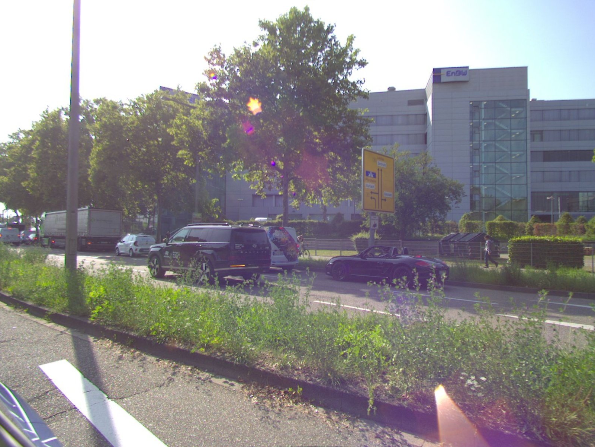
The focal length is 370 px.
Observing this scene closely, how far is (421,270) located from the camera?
33.9 feet

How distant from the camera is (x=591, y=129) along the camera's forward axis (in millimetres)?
64435

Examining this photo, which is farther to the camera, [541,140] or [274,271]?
[541,140]

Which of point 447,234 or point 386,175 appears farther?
point 447,234

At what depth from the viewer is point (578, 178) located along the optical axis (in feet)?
212

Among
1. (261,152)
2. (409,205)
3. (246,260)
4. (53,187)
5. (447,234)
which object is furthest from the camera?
(53,187)

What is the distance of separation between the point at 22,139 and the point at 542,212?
88786mm

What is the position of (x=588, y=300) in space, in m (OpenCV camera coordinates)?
(7.48, 1.91, 9.21)

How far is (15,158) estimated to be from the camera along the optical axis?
51.7 meters

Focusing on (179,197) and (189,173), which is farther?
(189,173)

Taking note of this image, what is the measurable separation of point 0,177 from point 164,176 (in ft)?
142

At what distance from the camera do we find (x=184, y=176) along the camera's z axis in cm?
3525

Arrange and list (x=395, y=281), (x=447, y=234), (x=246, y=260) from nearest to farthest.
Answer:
1. (x=246, y=260)
2. (x=395, y=281)
3. (x=447, y=234)

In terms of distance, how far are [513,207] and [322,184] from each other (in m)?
54.3

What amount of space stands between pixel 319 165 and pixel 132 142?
15.3 metres

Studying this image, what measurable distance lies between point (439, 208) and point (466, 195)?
4063 millimetres

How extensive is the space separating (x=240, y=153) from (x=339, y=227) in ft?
74.5

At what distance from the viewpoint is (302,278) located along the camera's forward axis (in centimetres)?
1355

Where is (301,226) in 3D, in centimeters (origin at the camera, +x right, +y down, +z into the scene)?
(48, 32, 4104)

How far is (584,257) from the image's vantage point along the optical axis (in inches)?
683

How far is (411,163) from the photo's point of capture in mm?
29445

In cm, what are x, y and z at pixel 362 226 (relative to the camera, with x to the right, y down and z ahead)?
(704, 30, 3990)

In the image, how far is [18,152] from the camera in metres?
51.4
